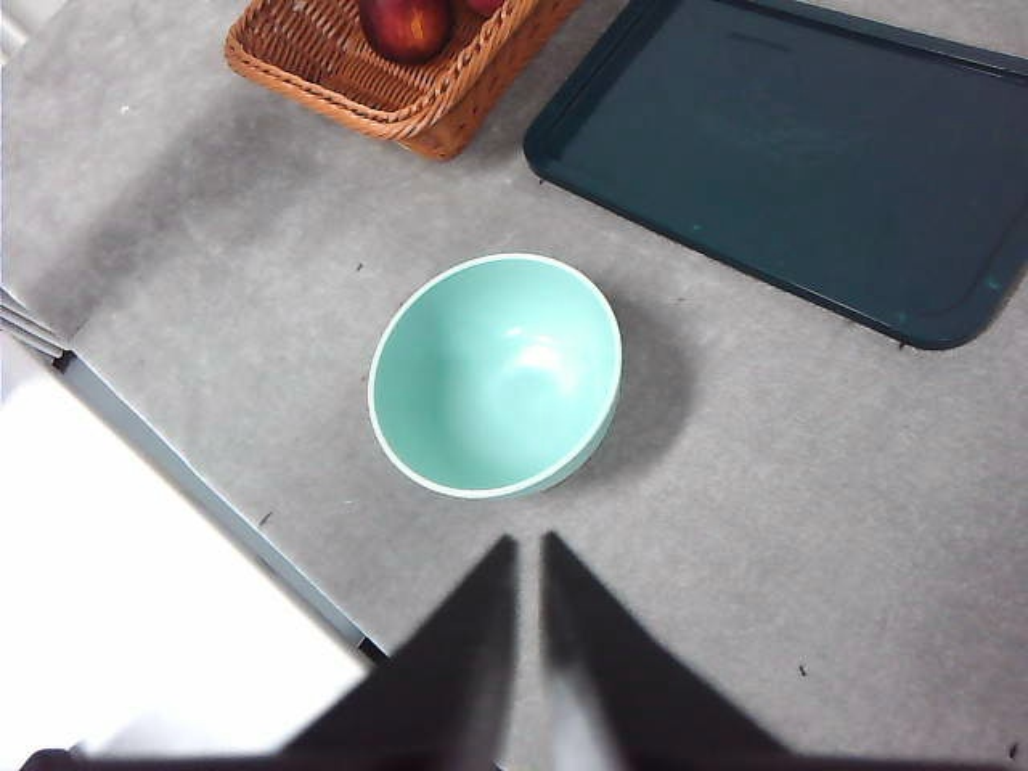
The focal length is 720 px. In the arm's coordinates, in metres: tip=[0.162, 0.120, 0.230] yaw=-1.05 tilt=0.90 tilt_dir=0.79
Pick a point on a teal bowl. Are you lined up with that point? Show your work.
Teal bowl: pixel (495, 373)
Where the gripper would land, going straight down: (690, 682)
Offset right in the image ≈ -0.085 m
Offset up in the image ≈ 0.154 m
Image right, in the arm's axes = (cos(yaw), sin(yaw)) = (cos(-1.05), sin(-1.05)) = (0.498, -0.867)
Image up, in the arm's axes = (-sin(yaw), cos(yaw)) = (0.867, 0.498)
Move = offset right · image right + offset up · image up = -0.085 · (0.498, -0.867) + 0.154 · (0.867, 0.498) = (0.091, 0.150) m
Goal = tip + move = (0.162, 0.120) + (0.091, 0.150) = (0.253, 0.270) m
Length of the move = √(0.091² + 0.150²) = 0.175 m
Lined up (within 0.02 m)? 0.175 ≥ 0.02, so no
